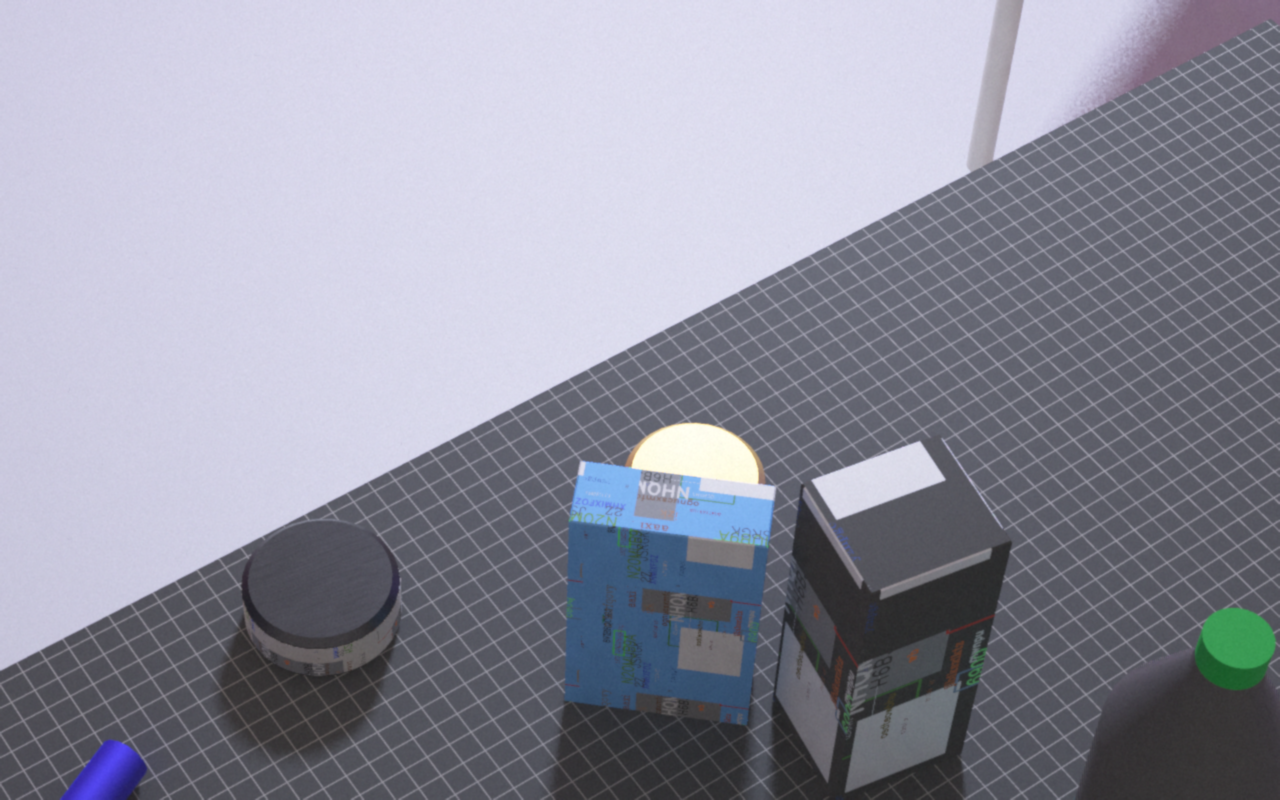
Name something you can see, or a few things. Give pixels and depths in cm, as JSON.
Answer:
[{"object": "box", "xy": [665, 591], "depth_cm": 134.8}]

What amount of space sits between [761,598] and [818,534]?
0.205 ft

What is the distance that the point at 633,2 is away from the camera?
3057 mm

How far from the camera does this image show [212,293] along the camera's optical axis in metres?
2.76

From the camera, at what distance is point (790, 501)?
1529 millimetres

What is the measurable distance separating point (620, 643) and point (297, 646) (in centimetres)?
17.3

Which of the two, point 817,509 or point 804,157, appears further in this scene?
point 804,157

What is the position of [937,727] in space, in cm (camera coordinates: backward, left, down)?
(-139.0, -15.4, 16.9)

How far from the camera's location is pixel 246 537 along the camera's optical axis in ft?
8.42

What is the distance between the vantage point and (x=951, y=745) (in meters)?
1.41

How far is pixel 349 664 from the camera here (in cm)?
143.7

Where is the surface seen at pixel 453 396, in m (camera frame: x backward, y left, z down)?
(-2.685, 0.186, -0.003)

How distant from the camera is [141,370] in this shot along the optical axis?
2693 mm

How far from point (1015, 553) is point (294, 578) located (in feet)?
1.32

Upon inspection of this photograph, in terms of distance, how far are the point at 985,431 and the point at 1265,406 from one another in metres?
0.17

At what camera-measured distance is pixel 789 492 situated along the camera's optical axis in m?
1.53

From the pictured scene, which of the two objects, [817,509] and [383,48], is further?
[383,48]

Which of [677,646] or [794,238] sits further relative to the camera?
[794,238]
